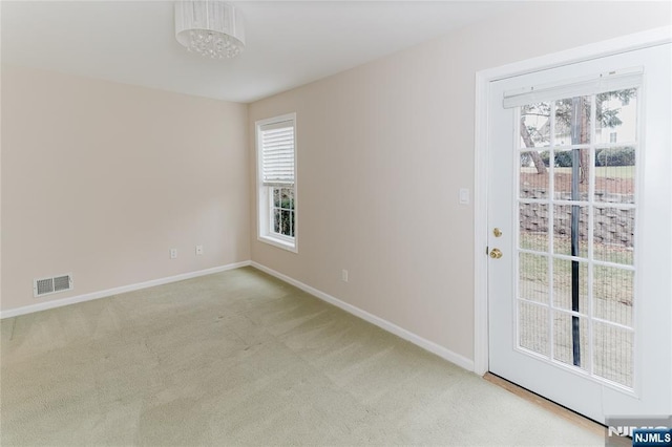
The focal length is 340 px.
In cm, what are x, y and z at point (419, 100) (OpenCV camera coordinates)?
(67, -99, 270)

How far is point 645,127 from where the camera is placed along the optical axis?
172 centimetres

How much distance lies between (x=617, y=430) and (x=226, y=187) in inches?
189

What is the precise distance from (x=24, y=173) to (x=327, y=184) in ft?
10.1

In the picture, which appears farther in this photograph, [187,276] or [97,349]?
[187,276]

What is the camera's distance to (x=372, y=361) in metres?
2.60

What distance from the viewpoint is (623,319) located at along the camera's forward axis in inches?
73.2

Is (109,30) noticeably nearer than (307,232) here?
Yes

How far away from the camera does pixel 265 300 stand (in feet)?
12.8

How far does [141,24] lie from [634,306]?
3.59 m

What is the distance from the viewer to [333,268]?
12.4ft

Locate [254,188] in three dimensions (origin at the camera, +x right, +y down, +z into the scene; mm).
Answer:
(-1253, -542, 5188)

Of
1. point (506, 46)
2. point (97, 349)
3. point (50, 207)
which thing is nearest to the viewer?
point (506, 46)

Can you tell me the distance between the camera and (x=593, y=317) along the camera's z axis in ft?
6.44

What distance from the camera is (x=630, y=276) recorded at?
5.98 feet

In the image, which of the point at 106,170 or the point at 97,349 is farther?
the point at 106,170

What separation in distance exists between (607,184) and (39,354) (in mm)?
4227

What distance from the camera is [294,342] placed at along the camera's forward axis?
2.91 meters

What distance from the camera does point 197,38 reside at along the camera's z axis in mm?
2158

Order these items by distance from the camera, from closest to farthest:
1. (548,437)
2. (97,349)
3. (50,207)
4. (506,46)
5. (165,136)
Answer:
(548,437)
(506,46)
(97,349)
(50,207)
(165,136)

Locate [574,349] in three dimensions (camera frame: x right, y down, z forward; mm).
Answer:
(1454, 770, 2051)

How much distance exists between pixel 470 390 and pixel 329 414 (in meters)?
0.97

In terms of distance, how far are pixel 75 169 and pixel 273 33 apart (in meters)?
2.82
